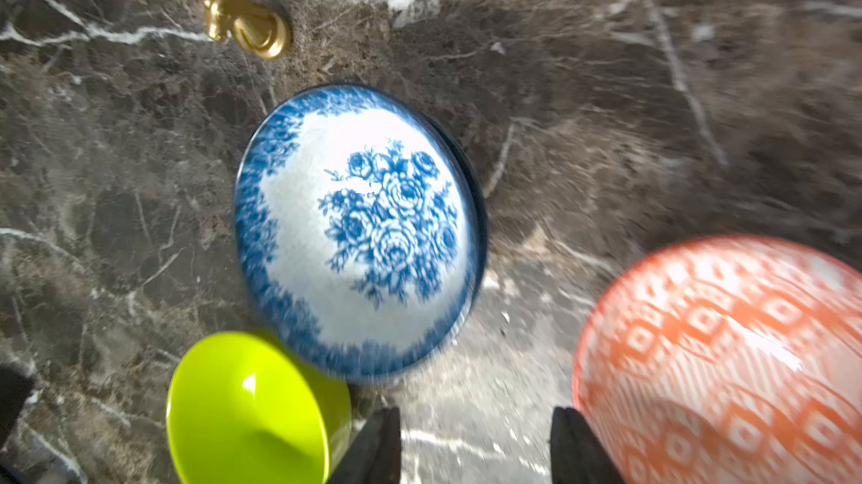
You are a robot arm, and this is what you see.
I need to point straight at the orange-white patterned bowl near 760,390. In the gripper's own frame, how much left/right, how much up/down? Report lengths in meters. right: 0.128 m / down: 0.060 m
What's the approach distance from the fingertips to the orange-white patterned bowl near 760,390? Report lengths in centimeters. around 5.9 cm
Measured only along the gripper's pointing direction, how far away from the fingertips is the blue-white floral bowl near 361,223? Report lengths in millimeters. around 122 mm
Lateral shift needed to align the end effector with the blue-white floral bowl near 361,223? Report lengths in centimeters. left: 6.1 cm
